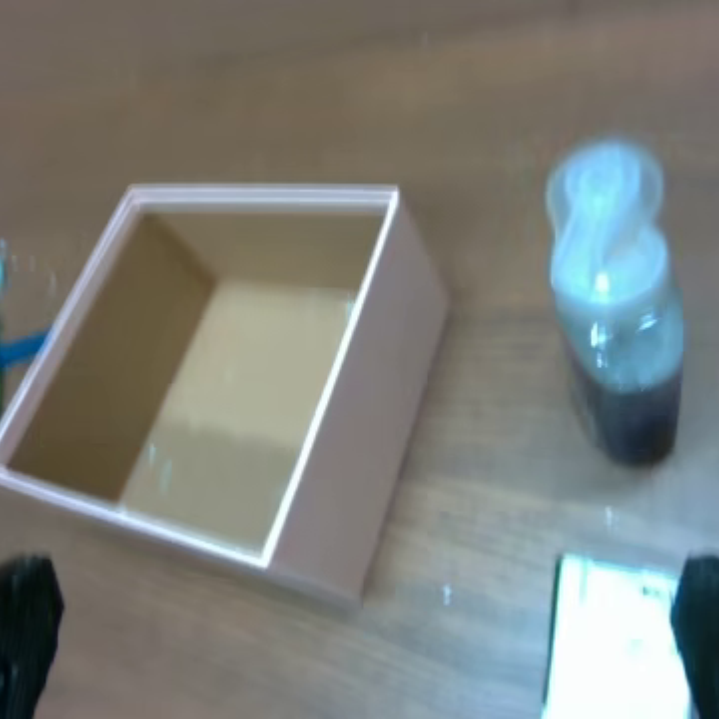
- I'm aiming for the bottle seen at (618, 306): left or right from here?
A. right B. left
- A.
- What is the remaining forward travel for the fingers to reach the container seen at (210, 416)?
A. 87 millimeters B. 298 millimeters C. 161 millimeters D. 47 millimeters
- B.
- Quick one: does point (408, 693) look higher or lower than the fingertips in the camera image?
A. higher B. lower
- B.
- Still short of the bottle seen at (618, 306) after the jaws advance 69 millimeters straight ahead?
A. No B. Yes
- B.
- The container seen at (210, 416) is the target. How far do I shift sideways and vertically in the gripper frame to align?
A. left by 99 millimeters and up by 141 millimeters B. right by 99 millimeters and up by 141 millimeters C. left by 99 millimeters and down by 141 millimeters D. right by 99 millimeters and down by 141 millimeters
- C.
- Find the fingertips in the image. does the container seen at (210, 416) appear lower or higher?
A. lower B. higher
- B.
